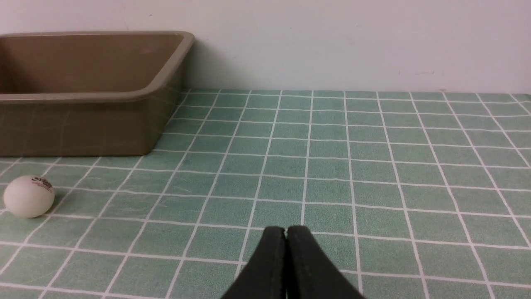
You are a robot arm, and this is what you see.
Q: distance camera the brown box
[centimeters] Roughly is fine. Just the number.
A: 38
